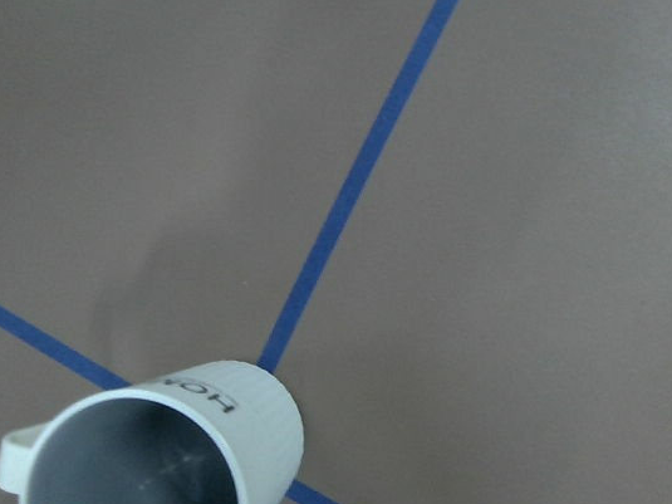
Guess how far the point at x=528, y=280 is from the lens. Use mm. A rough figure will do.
Roughly 274 mm.
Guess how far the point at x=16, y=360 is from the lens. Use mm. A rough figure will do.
Roughly 317 mm.
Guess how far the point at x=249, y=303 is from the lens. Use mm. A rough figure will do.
Roughly 297 mm.
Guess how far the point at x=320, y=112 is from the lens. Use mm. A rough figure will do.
Roughly 295 mm.
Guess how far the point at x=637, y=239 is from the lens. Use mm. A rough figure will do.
Roughly 266 mm.
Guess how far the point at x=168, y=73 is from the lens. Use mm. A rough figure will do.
Roughly 311 mm.
